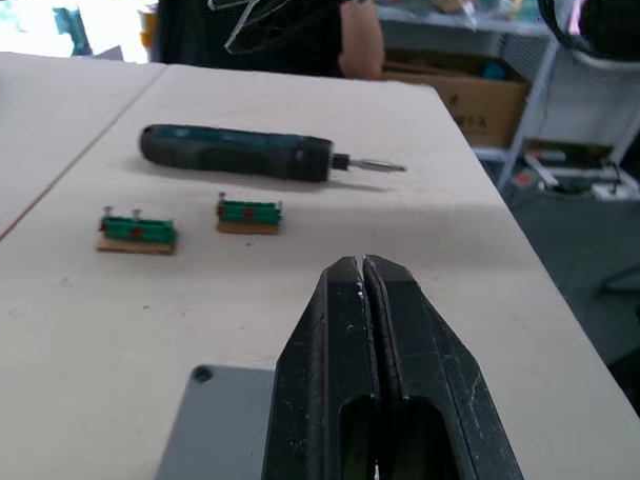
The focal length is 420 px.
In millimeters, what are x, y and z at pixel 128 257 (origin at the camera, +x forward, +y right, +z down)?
(271, -125, 11)

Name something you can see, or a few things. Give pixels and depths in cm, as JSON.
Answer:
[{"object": "flat grey lid", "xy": [210, 425], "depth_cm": 13.7}]

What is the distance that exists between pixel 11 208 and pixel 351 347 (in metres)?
0.33

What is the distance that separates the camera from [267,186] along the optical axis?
35.5cm

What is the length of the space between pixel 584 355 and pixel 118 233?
0.30 metres

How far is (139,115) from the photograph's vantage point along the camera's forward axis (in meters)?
0.45

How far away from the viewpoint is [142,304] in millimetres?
241

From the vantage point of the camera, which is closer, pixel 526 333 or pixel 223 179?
pixel 526 333

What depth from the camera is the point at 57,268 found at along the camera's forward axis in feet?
0.84

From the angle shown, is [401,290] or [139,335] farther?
[139,335]

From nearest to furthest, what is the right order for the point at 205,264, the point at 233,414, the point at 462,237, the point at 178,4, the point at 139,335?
the point at 233,414
the point at 139,335
the point at 205,264
the point at 462,237
the point at 178,4

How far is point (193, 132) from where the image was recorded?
13.90 inches

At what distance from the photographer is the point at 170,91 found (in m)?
0.51

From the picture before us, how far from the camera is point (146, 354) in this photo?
0.22m

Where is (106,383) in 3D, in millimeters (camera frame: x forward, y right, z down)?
(201, -104, 70)

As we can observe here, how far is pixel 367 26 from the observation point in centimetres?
83.0

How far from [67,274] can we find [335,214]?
19.0 centimetres

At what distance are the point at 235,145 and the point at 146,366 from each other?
0.657ft
